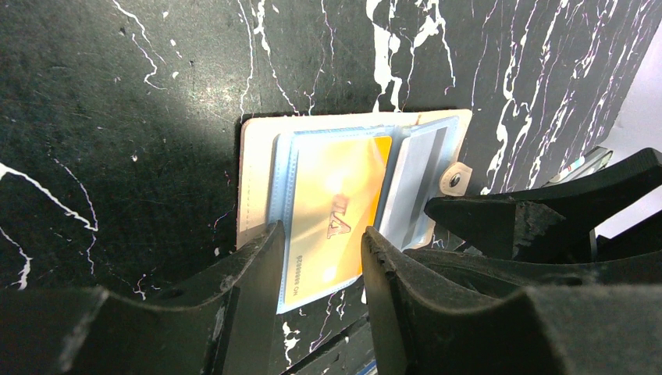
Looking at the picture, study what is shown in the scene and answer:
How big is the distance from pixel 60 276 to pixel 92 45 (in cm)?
7.3

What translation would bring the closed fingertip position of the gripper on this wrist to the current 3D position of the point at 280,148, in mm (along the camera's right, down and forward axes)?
(-15, -35, -14)

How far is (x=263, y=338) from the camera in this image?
0.356 feet

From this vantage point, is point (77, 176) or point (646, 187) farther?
point (646, 187)

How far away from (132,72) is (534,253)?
226 millimetres

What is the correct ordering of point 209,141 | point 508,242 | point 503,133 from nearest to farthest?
1. point 209,141
2. point 508,242
3. point 503,133

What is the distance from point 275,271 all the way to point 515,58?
0.740 ft

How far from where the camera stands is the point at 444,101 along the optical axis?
203mm

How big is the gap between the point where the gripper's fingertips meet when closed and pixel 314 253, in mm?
26

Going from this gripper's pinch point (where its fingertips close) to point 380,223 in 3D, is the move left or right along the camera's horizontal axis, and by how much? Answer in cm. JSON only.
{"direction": "right", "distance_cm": 3.4}

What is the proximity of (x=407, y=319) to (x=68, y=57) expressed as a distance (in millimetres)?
105

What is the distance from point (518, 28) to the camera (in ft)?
0.73

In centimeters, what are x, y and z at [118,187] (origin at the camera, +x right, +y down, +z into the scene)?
(-6.6, -0.1, 10.7)

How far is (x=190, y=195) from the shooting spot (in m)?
0.12

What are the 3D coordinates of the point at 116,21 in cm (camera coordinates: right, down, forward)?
(-5.6, -4.6, 9.0)

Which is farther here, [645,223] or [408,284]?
[645,223]

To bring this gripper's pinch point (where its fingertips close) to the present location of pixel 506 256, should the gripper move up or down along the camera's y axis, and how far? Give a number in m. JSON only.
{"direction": "down", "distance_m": 0.024}

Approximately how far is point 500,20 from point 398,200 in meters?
0.13

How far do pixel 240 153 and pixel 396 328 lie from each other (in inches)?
3.34

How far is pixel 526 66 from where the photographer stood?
25.3 cm

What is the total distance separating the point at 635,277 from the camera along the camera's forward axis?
12.2 cm

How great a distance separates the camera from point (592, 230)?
0.617ft

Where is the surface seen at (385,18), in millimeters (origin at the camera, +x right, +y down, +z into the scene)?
(27, -76, 148)

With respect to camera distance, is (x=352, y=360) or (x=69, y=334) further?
(x=352, y=360)

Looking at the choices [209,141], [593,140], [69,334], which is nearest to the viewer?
[69,334]

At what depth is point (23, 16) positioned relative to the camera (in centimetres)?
7.9

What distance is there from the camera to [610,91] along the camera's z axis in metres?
0.43
